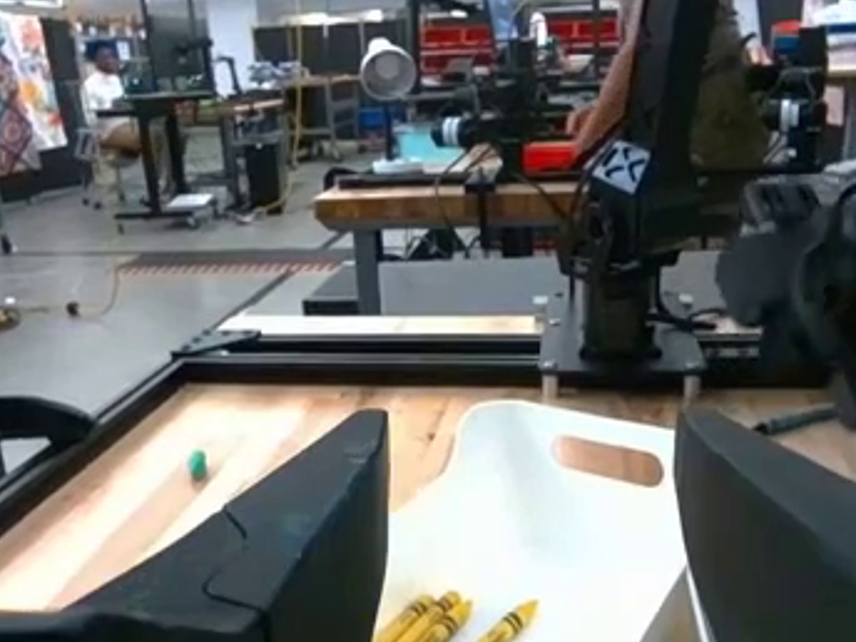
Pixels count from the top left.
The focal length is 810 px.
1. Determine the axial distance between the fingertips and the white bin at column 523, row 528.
about 9.8 in
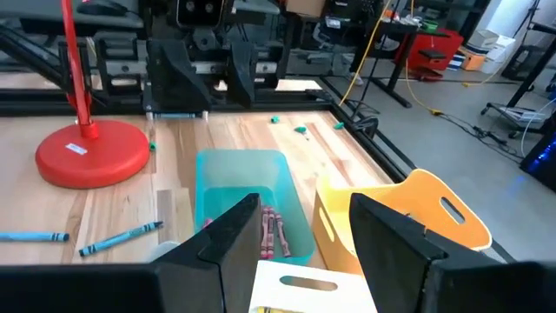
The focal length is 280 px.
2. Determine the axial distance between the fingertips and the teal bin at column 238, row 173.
about 11.7 in
